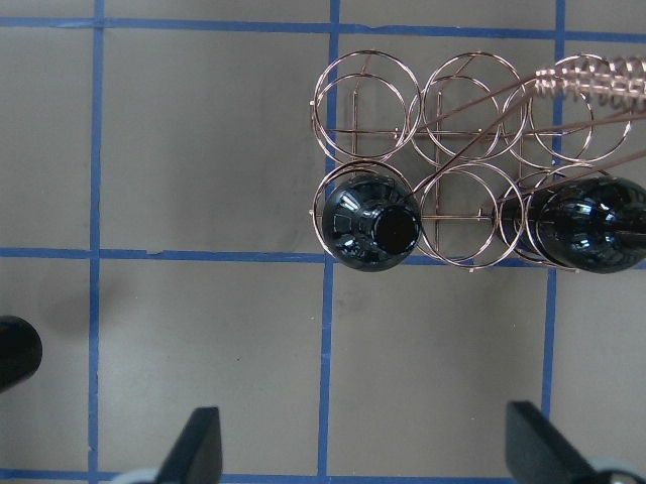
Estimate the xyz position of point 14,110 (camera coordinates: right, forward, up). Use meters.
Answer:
(-0.324, 0.478, 0.133)

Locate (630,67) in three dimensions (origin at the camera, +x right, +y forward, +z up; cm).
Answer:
(10.7, 16.4, 6.1)

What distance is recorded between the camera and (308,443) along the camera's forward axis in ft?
1.628

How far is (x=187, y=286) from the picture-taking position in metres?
0.488

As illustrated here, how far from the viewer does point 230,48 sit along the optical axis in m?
0.479

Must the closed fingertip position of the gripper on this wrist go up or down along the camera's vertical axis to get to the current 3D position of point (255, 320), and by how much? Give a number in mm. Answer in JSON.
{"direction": "down", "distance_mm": 26}

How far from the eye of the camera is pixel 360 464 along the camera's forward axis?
1.634 feet

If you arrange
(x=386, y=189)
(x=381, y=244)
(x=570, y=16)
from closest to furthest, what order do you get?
(x=381, y=244)
(x=386, y=189)
(x=570, y=16)

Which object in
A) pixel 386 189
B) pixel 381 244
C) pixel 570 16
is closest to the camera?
pixel 381 244

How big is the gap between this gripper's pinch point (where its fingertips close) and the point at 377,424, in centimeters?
36.6

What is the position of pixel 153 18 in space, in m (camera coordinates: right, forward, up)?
(-0.180, 0.477, 0.226)

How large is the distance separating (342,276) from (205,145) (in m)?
0.197

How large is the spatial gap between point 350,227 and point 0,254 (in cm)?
39.8

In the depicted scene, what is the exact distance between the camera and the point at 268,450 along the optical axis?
19.53 inches

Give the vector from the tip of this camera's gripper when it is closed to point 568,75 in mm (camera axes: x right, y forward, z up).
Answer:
(77, 11, 120)

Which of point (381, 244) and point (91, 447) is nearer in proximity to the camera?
point (381, 244)

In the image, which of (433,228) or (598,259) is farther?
(433,228)

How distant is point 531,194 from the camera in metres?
0.389

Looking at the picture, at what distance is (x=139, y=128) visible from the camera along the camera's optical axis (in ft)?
1.579

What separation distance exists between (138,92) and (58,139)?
9.7 centimetres

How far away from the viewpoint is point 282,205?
0.487m

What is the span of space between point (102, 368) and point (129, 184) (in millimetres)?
196

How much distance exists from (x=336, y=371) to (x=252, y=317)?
0.106 m

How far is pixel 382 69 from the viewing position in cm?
48.3

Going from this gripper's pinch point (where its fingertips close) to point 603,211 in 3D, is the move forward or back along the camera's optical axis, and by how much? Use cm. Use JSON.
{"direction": "forward", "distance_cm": 16.0}

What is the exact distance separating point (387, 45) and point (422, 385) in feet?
1.177

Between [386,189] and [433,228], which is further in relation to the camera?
[433,228]
